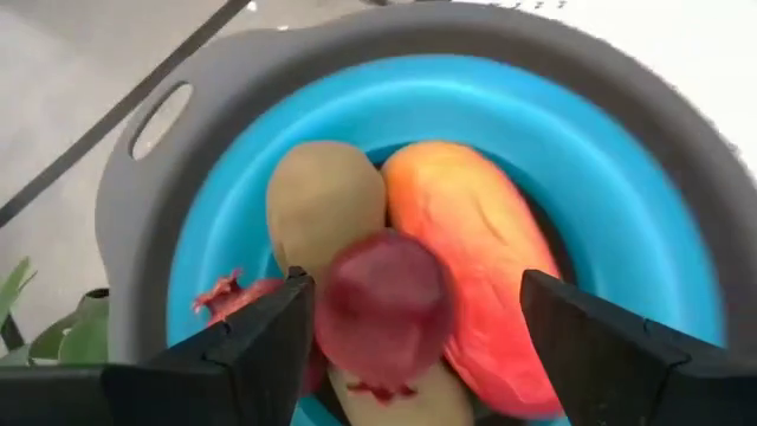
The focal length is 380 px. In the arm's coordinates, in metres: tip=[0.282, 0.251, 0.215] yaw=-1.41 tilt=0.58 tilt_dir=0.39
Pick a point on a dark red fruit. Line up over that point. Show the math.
Dark red fruit: pixel (385, 301)
Going straight down, the gripper lands at: (417, 284)
Error right in the image: about -0.009 m
Error up in the image: about -0.005 m
Image right, in the arm's axes = (cos(yaw), sin(yaw)) = (cos(-1.41), sin(-1.41)) = (0.160, -0.987)
Image up, in the arm's axes = (-sin(yaw), cos(yaw)) = (0.987, 0.160)
Move = error right * image right + error up * image up = -0.009 * (0.160, -0.987) + (-0.005) * (0.987, 0.160) = (-0.006, 0.008) m
Goal = tip + move = (0.282, 0.251) + (-0.006, 0.008) = (0.276, 0.259) m
Length of the move = sqrt((-0.006)^2 + 0.008^2) = 0.010 m
Lined up before moving (within 0.02 m)? 0.010 < 0.02, so yes
